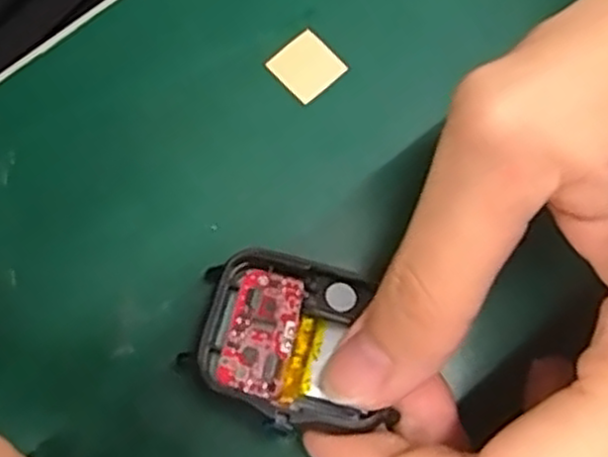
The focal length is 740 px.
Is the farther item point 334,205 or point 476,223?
point 334,205

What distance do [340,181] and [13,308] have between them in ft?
0.277

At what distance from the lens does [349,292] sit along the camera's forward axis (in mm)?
172

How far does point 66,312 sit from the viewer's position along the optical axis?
0.176m

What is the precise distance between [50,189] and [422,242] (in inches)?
3.78

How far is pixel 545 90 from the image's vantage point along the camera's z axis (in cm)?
13.0

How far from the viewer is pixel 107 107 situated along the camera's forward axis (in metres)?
0.187

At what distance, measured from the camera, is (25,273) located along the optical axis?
6.99 inches

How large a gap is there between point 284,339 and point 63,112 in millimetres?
82

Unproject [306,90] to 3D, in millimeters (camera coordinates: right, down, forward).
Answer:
(1, -35, 189)

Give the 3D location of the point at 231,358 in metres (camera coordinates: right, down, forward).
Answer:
(-0.016, 0.029, 0.163)

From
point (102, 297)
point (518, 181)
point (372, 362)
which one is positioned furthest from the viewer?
point (102, 297)

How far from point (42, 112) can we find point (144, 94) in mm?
27

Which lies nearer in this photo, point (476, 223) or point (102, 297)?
point (476, 223)

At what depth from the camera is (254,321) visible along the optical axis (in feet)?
0.549

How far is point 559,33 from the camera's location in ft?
0.445

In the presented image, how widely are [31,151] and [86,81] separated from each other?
2.3cm

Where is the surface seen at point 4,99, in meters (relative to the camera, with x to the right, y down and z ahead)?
(-0.077, -0.033, 0.187)

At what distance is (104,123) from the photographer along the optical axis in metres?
0.186

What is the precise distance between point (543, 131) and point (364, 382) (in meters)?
0.062

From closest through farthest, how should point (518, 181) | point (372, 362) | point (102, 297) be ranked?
point (518, 181) → point (372, 362) → point (102, 297)

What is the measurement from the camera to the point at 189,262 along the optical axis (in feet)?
0.589
